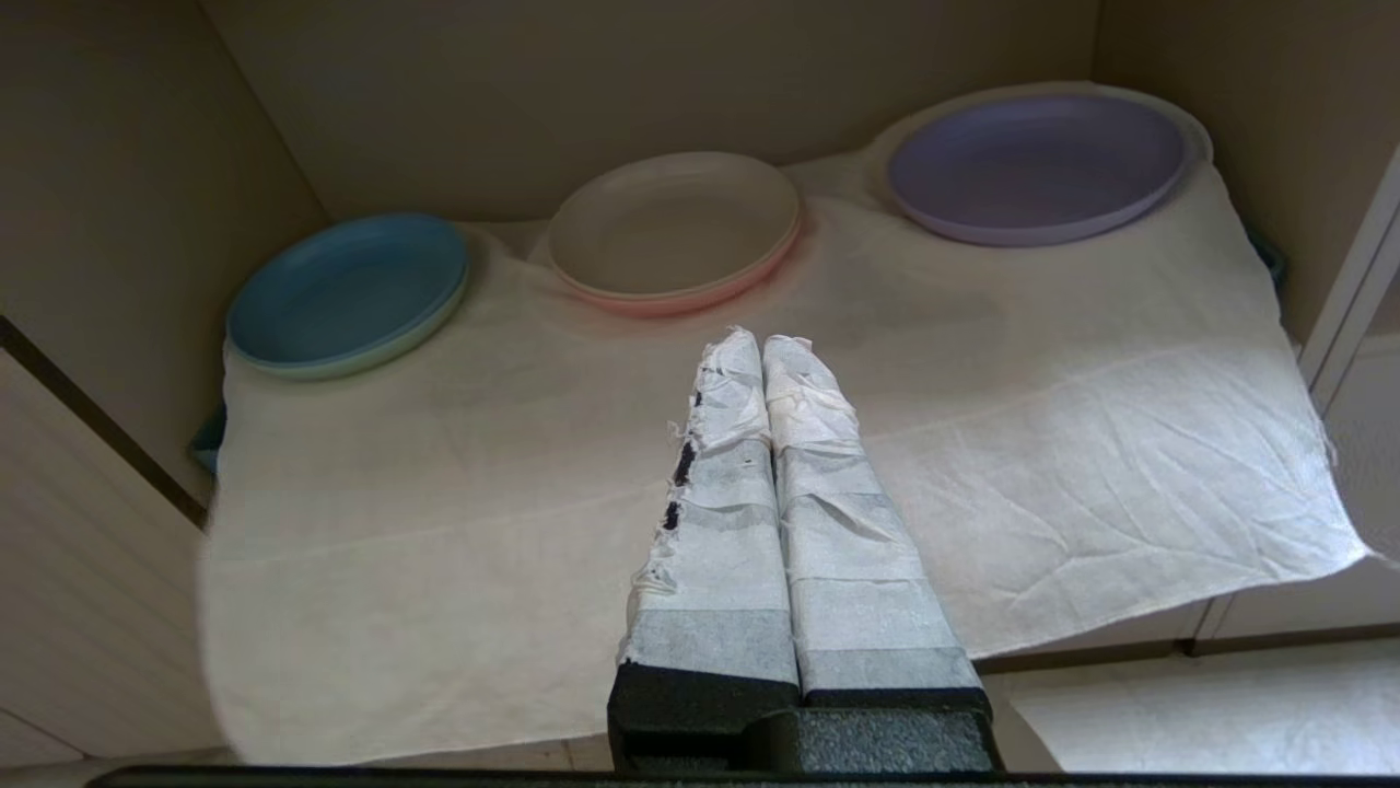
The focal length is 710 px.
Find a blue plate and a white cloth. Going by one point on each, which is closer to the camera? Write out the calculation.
Blue plate: pixel (352, 297), depth ≈ 61.6 cm
White cloth: pixel (1096, 444), depth ≈ 44.8 cm
Comparison: 44.8 < 61.6
Closer: white cloth
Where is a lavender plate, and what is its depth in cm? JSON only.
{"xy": [1033, 171], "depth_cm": 53.3}
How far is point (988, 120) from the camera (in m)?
0.577
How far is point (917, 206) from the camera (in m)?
0.511
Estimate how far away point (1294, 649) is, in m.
0.699
